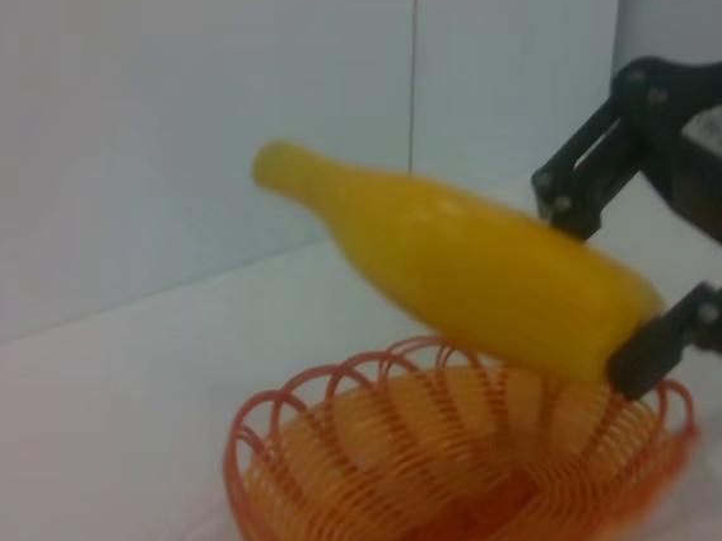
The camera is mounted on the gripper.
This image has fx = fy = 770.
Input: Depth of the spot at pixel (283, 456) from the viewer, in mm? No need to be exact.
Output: 278
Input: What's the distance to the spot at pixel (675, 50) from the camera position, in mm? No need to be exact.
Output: 830
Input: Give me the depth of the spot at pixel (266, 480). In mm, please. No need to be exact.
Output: 271
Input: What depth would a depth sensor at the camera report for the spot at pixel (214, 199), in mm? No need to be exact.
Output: 507
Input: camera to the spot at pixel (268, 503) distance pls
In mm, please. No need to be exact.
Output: 267
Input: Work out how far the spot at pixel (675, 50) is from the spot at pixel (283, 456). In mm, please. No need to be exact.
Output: 722
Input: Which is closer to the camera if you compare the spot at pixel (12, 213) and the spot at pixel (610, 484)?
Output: spot at pixel (610, 484)
